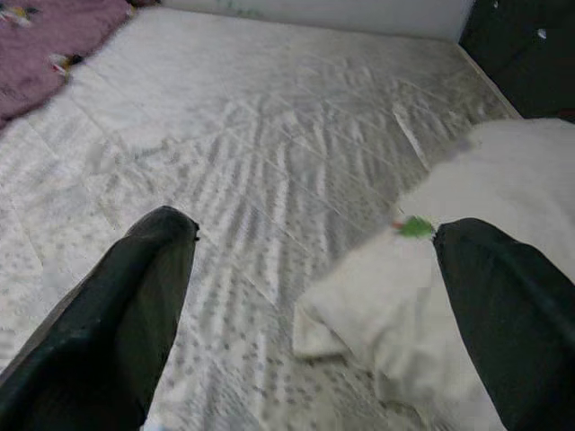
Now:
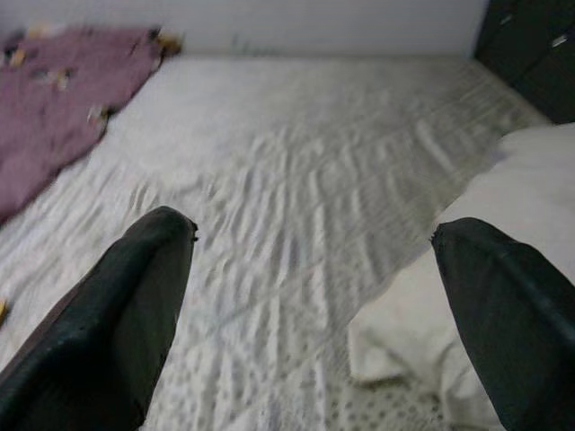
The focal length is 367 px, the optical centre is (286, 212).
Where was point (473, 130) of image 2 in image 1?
[446, 117]
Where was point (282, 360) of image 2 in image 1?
[227, 331]
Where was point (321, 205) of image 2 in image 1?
[286, 179]
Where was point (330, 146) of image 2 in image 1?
[303, 120]
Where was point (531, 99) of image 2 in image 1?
[507, 91]
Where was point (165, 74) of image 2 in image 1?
[139, 25]
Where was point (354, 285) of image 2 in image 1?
[308, 262]
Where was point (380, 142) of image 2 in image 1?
[355, 120]
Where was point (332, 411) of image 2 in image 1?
[271, 383]
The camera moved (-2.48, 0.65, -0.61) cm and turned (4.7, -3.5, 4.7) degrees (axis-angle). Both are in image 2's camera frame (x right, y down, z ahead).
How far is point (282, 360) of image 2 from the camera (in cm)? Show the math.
Same point in image 1: (227, 331)
Lens distortion: small
Corrected for the turn = (227, 331) rotated by (-4.7, 3.5, -4.7) degrees = (260, 368)
Disparity in x = 260 - 282 = -22 px
Pixels from centre = 260 - 286 = -26 px
Depth = (focal length * move right - pixels from centre * move ahead) / disparity = (367 * (-2.48) - (-26) * (-0.61)) / (-22) = (-910.16 - 15.86) / (-22) = -926.02 / (-22) = 42.1 cm
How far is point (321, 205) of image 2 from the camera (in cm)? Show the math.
Same point in image 1: (286, 179)
Lens distortion: small
Corrected for the turn = (286, 179) rotated by (-4.7, 3.5, -4.7) degrees = (307, 208)
Disparity in x = 307 - 321 = -14 px
Pixels from centre = 307 - 286 = 21 px
Depth = (focal length * move right - pixels from centre * move ahead) / disparity = (367 * (-2.48) - 21 * (-0.61)) / (-14) = (-910.16 - (-12.81)) / (-14) = -897.35 / (-14) = 64.1 cm
